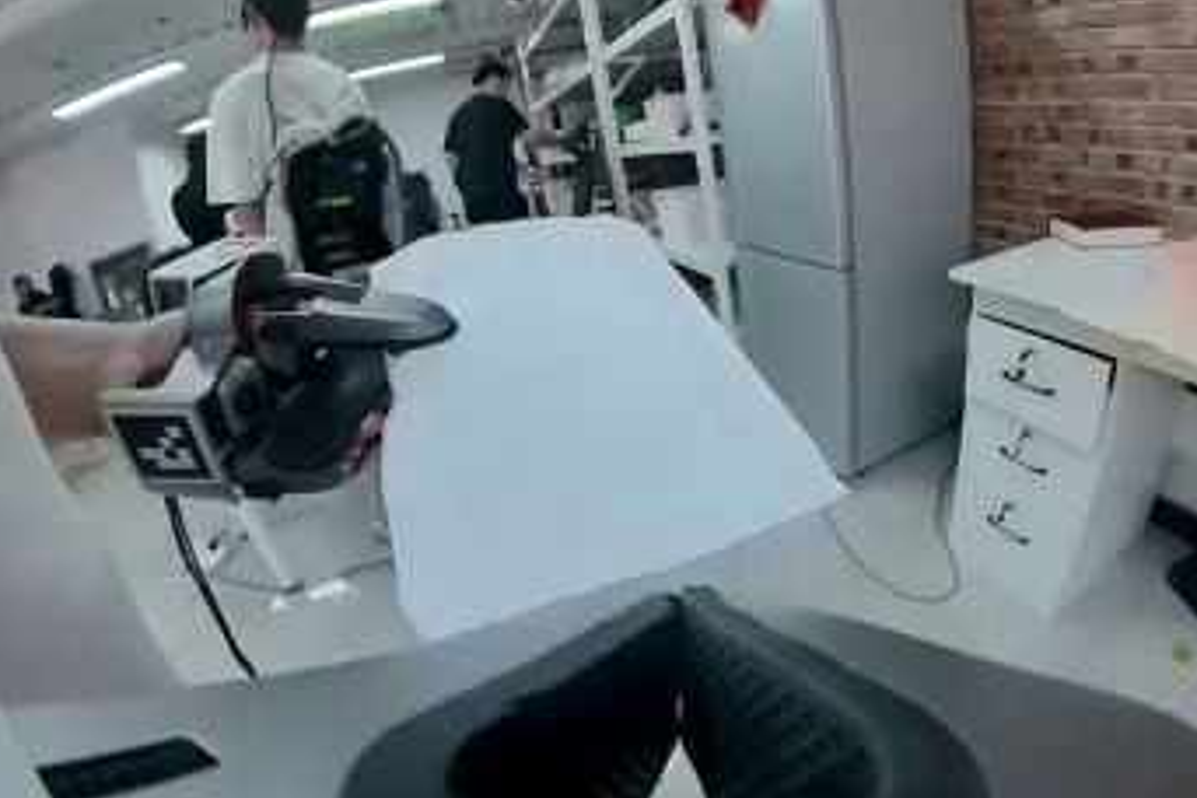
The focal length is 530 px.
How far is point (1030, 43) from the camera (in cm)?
121.6
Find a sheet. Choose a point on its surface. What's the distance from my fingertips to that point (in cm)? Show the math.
Where the fingertips would meet: at (637, 573), depth ≈ 10.7 cm
Sheet: at (568, 397), depth ≈ 26.9 cm
Ahead = object depth - fingertip depth = 26.9 - 10.7 = 16.2 cm
Right of the fingertips ≈ -4.5 cm
Down from the fingertips ≈ -1.5 cm
Total distance = sqrt(ahead^2 + right^2 + down^2) = sqrt(16.2^2 + (-4.5)^2 + (-1.5)^2) = 16.9 cm
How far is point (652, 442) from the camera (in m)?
0.256
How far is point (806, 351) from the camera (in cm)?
157.2
